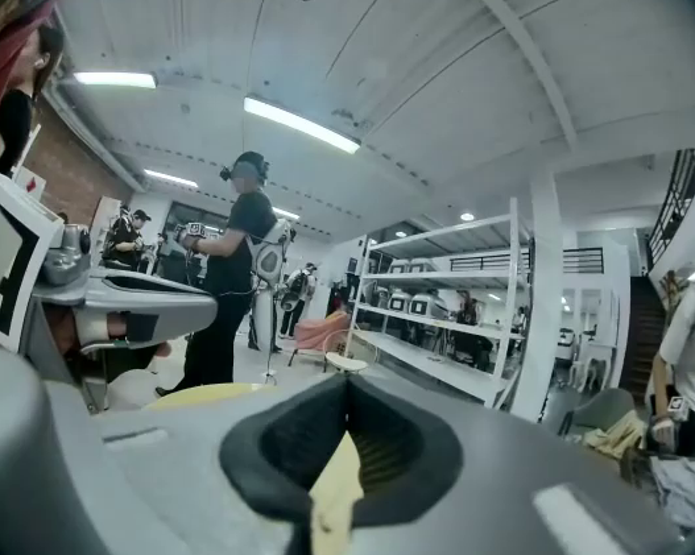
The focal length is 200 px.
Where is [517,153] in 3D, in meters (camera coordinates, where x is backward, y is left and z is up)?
(-1.591, -1.917, 1.393)

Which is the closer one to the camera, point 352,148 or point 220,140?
point 352,148

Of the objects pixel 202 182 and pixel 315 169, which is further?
pixel 202 182

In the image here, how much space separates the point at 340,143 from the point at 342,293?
172.16 inches

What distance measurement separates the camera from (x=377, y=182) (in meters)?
2.868

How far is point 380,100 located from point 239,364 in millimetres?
3287

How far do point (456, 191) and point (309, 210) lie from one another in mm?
3092

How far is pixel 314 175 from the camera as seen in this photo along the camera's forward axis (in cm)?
299.1

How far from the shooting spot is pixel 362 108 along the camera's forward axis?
1.633 metres

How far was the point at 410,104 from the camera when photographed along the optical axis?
1466 mm

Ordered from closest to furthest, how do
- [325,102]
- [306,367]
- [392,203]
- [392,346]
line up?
[325,102] < [392,346] < [306,367] < [392,203]

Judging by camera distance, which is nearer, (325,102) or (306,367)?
(325,102)

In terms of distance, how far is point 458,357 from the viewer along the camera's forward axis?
2046mm

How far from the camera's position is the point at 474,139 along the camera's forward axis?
1.625m

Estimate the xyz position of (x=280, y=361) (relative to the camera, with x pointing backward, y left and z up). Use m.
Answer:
(-2.630, 0.959, -1.207)

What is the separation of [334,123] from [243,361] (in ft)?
10.129

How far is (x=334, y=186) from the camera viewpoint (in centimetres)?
322.3

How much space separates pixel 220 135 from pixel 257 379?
3293 millimetres

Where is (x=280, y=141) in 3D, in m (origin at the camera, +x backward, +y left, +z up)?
(-2.283, 0.908, 1.830)

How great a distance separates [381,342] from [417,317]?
723mm

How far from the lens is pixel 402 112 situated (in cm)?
158.0

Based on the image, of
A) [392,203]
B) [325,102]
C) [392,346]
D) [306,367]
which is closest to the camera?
[325,102]

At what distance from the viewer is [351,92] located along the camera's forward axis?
4.807 ft
